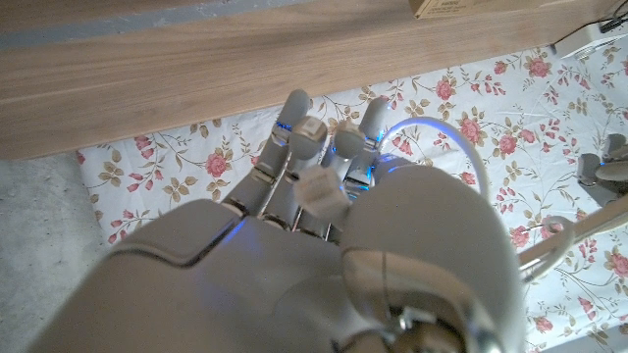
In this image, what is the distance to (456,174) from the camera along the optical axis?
1.825 ft

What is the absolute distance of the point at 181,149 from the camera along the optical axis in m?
0.489

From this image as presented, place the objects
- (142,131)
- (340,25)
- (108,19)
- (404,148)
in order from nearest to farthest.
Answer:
(108,19)
(340,25)
(142,131)
(404,148)

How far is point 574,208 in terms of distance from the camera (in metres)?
0.582

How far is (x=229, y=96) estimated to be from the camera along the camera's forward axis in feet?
1.327

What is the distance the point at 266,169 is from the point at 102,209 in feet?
1.804

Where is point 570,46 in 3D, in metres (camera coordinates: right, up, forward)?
(0.698, 0.352, 0.603)

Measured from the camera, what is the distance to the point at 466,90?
1.898 ft

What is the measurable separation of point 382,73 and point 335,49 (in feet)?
0.588

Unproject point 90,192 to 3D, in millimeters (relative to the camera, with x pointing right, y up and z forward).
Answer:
(-471, -16, 453)

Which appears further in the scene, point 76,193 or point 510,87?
point 510,87

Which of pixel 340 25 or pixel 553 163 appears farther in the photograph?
pixel 553 163

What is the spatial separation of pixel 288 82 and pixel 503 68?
60.7cm

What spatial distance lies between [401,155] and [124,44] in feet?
1.733

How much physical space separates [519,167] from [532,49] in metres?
0.326

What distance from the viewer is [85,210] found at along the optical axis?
45.5 cm

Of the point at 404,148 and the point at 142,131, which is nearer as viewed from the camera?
the point at 142,131

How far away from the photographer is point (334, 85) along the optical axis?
1.582 feet

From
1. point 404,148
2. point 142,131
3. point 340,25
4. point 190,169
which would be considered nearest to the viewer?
point 340,25

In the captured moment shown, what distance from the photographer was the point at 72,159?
1.489 ft

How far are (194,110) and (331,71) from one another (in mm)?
270

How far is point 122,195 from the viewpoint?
46.4 centimetres

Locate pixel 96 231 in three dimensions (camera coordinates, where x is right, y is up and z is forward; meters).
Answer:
(-0.461, -0.092, 0.455)
